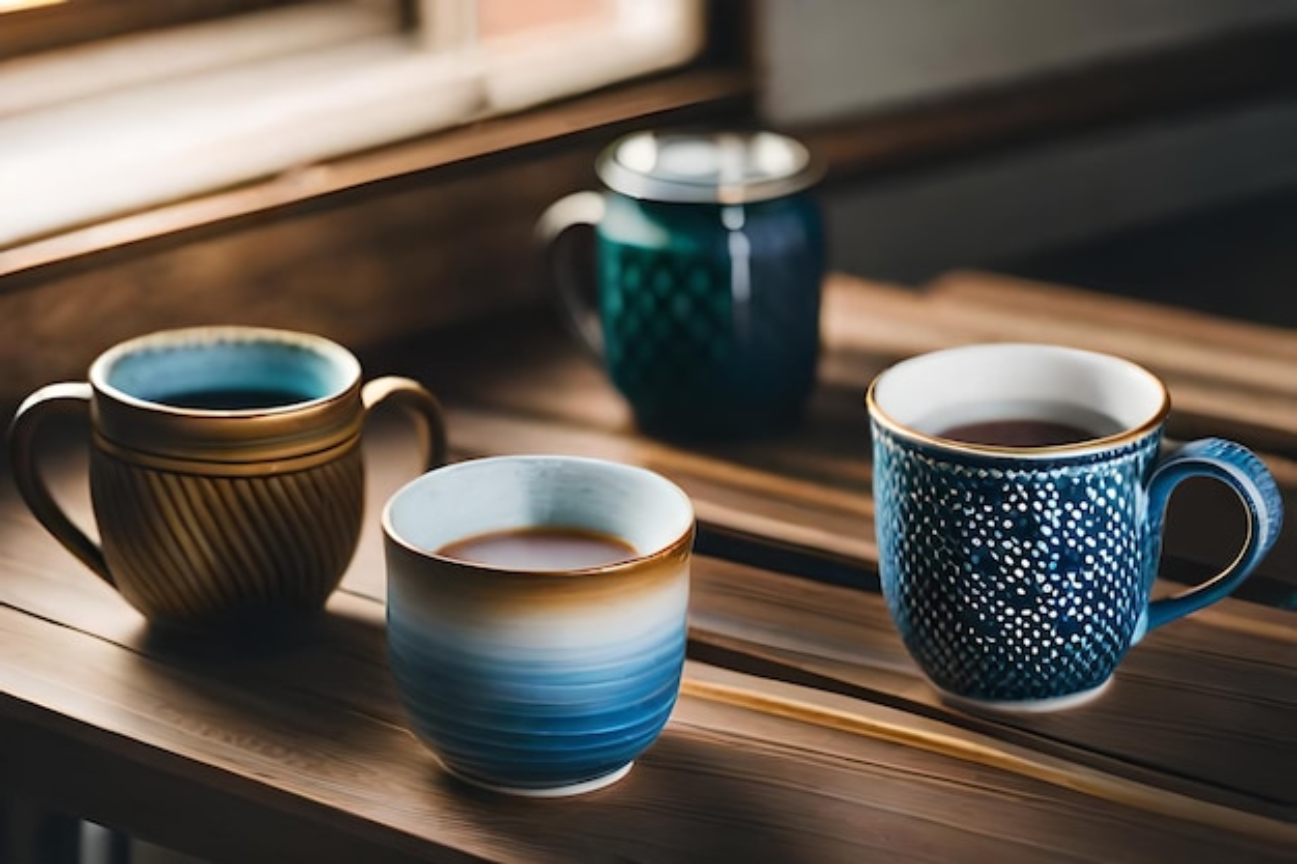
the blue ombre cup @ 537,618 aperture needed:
79 mm
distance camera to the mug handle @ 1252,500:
945 mm
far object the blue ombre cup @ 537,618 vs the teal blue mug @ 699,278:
the teal blue mug
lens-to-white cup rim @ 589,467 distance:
967 mm
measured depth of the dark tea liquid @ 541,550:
958 mm
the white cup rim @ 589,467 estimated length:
87 mm
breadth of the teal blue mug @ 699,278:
93 mm
